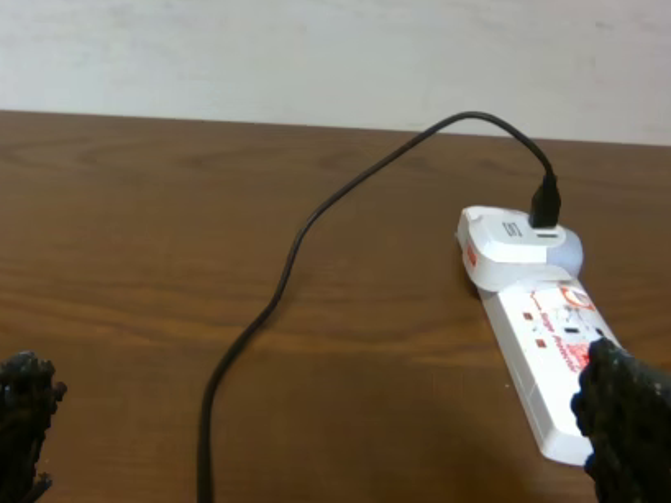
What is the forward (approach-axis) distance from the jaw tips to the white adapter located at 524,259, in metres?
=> 0.217
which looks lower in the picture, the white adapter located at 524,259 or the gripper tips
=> the gripper tips
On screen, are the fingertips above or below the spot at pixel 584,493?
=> above
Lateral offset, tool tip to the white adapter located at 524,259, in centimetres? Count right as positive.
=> +13.7
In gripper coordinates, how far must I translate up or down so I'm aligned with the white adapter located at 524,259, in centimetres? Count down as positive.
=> +9.8
